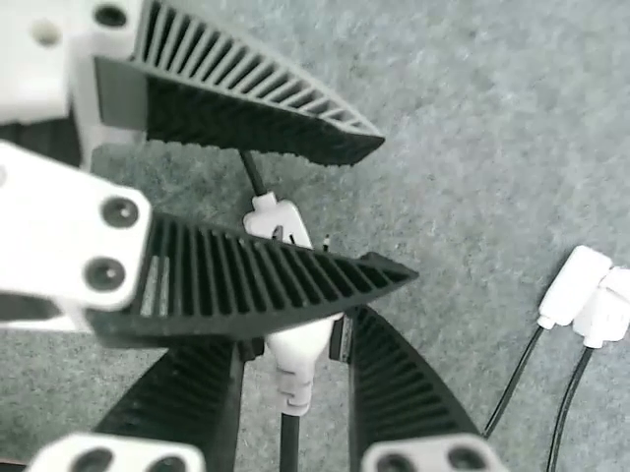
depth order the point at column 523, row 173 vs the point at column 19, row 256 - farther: the point at column 523, row 173
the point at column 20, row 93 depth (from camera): 3 inches
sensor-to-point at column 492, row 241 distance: 11 inches
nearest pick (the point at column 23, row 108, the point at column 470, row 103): the point at column 23, row 108
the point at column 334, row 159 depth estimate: 4 inches
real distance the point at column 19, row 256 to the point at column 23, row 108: 1 inch
